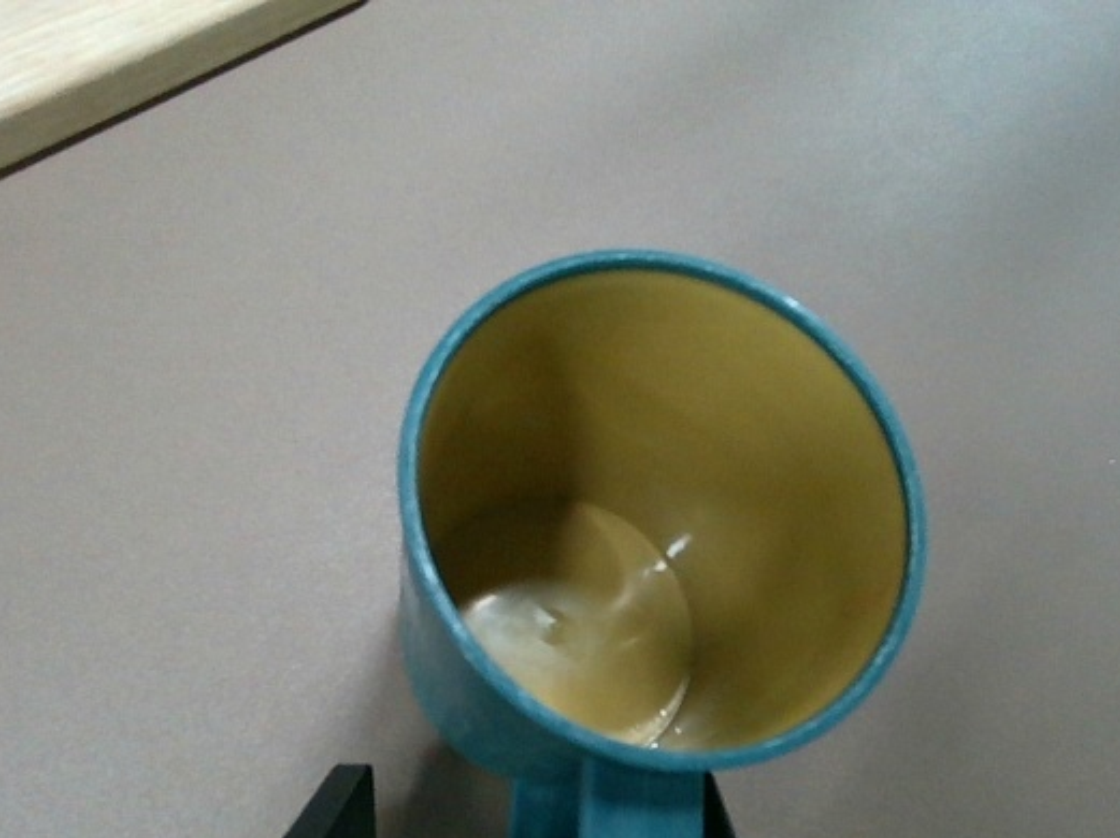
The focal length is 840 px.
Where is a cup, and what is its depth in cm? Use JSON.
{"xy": [656, 516], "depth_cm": 19.1}
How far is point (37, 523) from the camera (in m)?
0.192
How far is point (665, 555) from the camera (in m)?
0.198
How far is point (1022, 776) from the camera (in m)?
0.223
